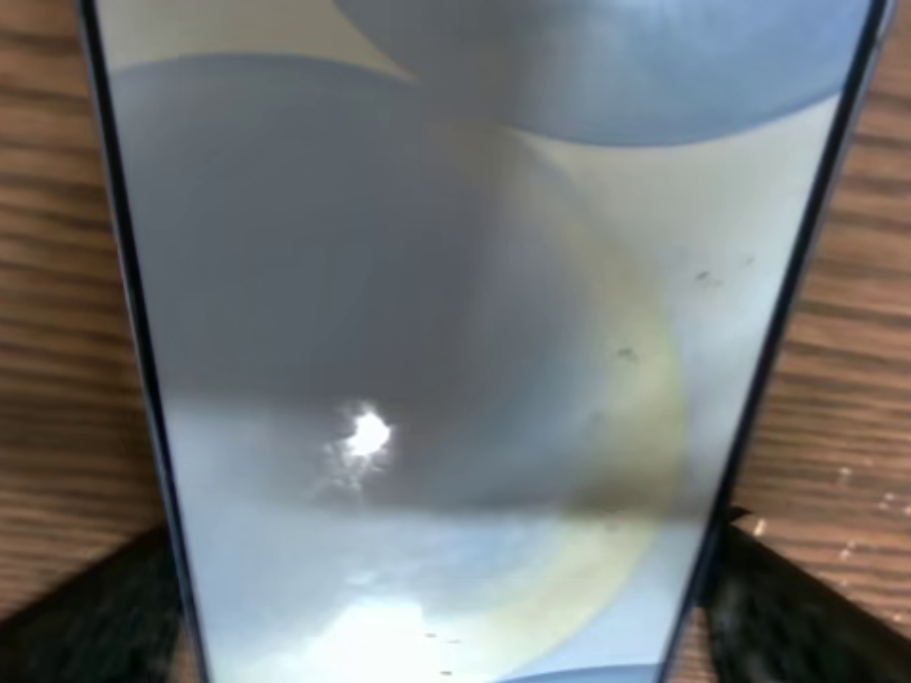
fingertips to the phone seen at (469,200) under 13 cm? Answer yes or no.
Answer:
Yes
